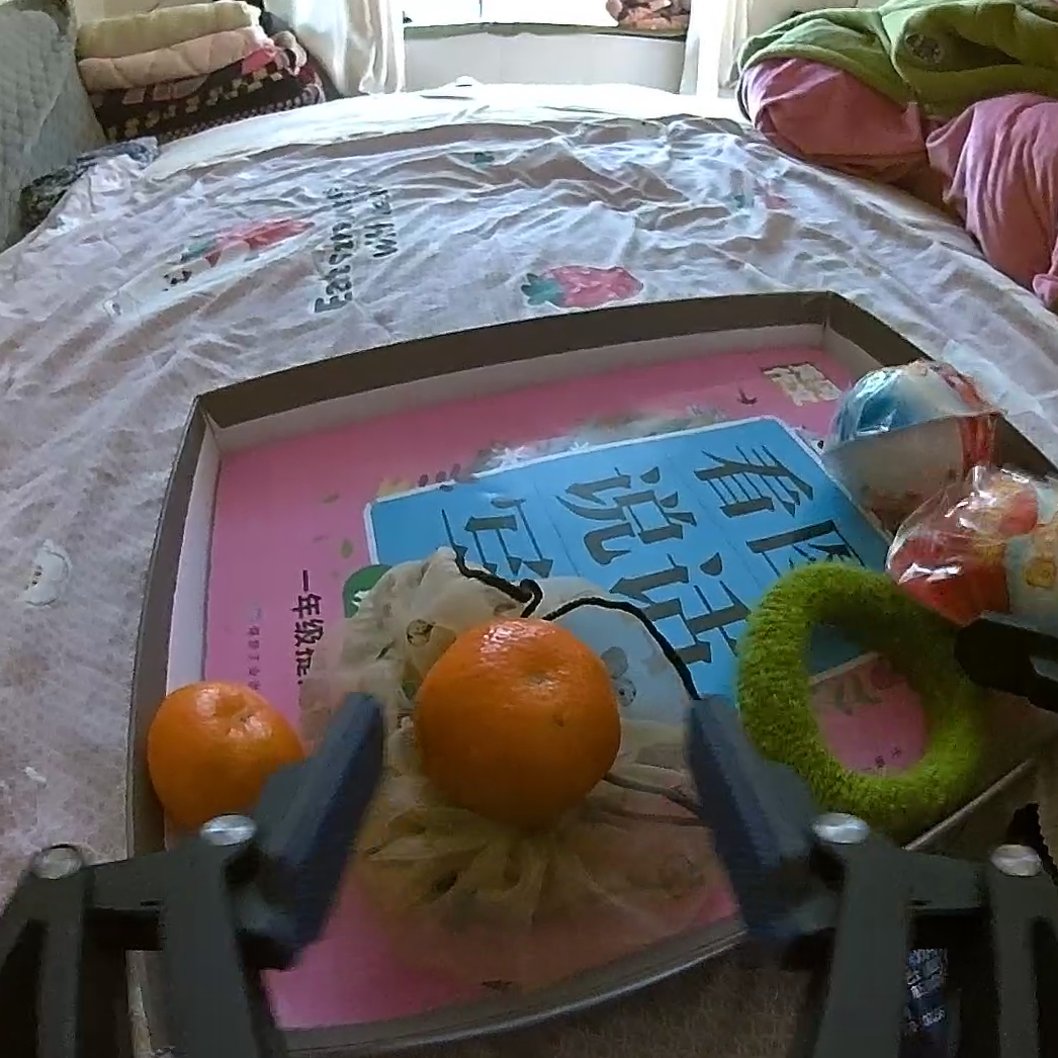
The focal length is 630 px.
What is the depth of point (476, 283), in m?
0.339
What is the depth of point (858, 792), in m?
0.116
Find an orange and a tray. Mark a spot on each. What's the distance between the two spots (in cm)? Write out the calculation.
Orange: pixel (514, 719), depth ≈ 10.7 cm
Tray: pixel (351, 998), depth ≈ 10.3 cm
Gap in the image plane ≈ 7.5 cm
Depth gap = 10.7 − 10.3 = 0.4 cm
Total distance = √(gap in the image plane² + depth gap²) = √(7.5² + 0.4²) = 7.5 cm
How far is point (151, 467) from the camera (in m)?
0.223
